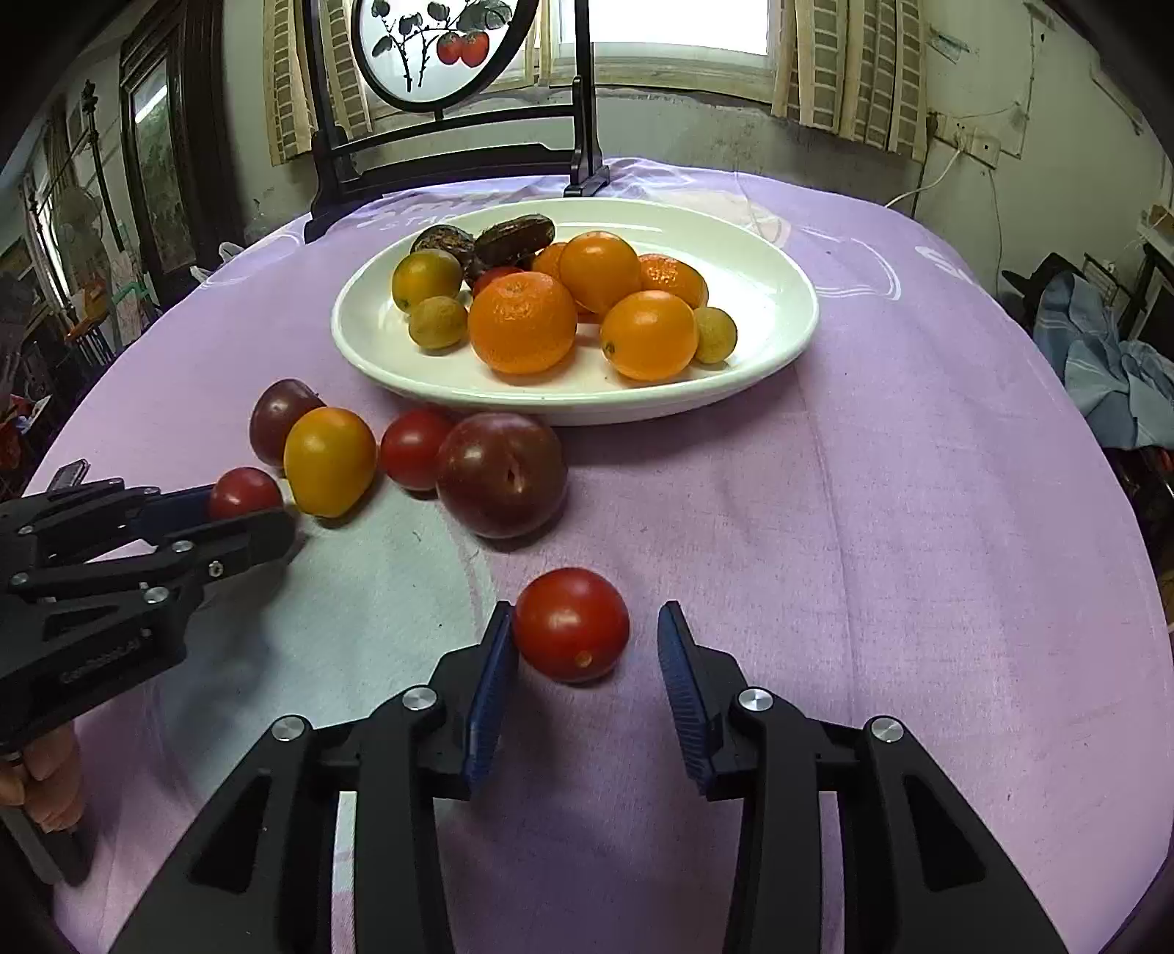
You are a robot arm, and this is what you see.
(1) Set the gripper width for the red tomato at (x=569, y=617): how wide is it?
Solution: Best guess: 2.9 centimetres.
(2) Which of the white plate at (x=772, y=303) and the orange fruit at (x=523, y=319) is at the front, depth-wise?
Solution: The orange fruit is nearer the lens.
